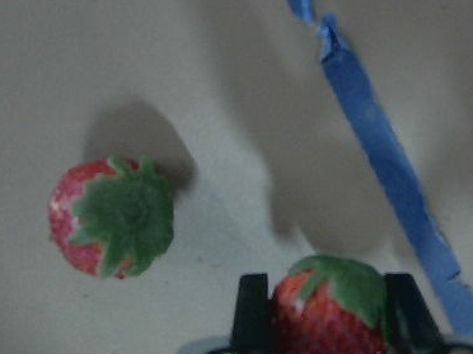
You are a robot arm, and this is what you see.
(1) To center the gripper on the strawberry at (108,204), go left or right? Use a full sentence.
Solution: Measured against the claw, the strawberry at (108,204) lies left.
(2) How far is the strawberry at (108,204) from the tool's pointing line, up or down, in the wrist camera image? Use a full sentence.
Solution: Measured in the wrist cam image, the strawberry at (108,204)'s vertical distance from the end effector's aim line is 32 mm up.
